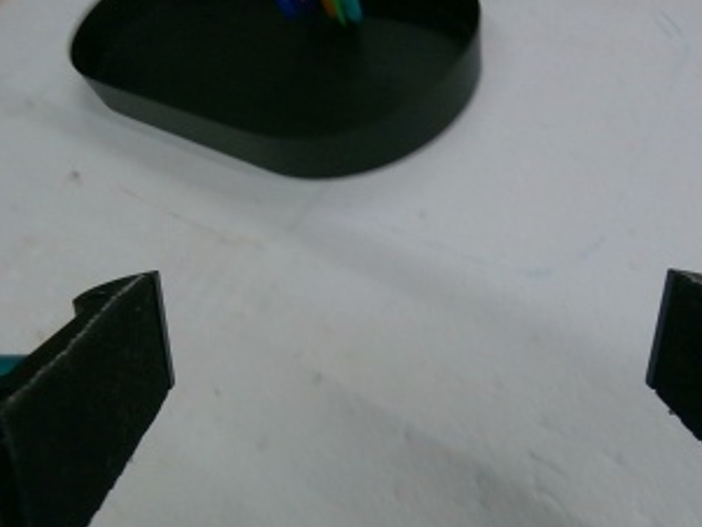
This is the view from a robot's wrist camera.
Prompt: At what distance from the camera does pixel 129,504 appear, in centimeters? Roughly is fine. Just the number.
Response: 20

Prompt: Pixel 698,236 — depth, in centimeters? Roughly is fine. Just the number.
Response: 20

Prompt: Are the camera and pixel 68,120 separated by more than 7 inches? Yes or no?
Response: Yes

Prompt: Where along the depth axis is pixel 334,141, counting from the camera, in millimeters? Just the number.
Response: 239

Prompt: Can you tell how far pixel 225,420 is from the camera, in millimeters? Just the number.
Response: 205

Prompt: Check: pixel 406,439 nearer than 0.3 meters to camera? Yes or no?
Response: Yes

